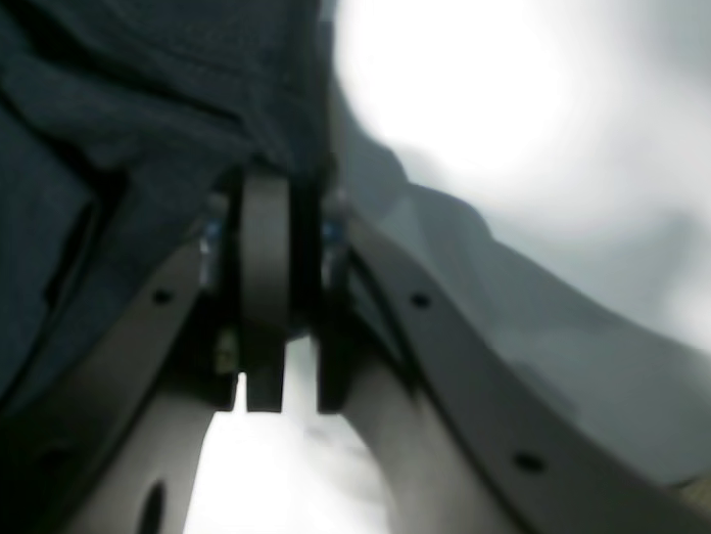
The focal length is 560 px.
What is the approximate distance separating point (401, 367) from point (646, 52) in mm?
65

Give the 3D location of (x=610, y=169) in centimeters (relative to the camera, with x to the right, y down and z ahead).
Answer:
(4.2, -1.6, 9.9)

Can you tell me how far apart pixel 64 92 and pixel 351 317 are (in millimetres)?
104

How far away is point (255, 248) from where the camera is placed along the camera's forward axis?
0.09 m

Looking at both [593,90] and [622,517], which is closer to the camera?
[622,517]

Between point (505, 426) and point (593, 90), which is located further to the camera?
point (593, 90)

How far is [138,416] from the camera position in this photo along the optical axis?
6.2 centimetres

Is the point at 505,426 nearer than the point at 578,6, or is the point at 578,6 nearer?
the point at 505,426

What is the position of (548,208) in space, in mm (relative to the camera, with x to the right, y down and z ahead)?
(34, -11, 105)

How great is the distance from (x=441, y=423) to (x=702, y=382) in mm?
62

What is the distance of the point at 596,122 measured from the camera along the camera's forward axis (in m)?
0.10

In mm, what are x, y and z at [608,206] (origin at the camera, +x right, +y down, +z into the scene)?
(42, -10, 101)

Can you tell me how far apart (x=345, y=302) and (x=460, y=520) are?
0.120ft

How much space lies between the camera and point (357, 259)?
0.307 ft

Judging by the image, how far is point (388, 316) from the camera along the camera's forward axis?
0.08 m

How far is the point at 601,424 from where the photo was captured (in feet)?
0.37

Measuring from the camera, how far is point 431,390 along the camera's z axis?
69 millimetres

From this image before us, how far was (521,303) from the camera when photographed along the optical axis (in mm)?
111

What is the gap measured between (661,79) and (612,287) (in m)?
0.04

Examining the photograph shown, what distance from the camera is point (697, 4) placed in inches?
3.55
